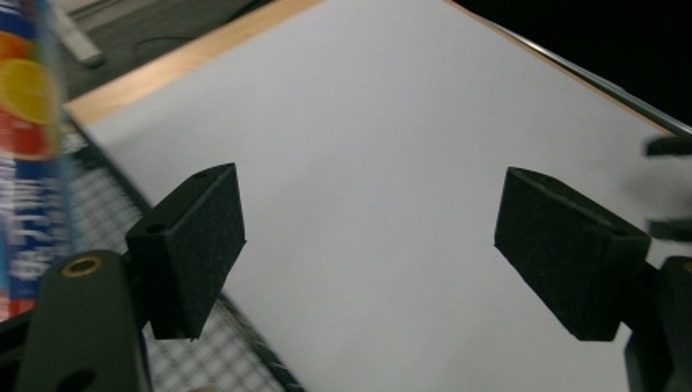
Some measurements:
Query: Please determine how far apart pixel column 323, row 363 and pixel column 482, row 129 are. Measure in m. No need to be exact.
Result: I'd say 0.27 m.
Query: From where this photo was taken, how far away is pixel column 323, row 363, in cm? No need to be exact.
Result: 25 cm.
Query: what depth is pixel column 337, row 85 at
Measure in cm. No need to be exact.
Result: The depth is 38 cm.
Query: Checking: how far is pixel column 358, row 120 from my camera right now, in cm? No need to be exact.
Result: 36 cm or so.
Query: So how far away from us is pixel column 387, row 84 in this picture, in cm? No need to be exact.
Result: Depth: 39 cm.
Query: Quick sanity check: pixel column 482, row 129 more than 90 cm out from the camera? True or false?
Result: false
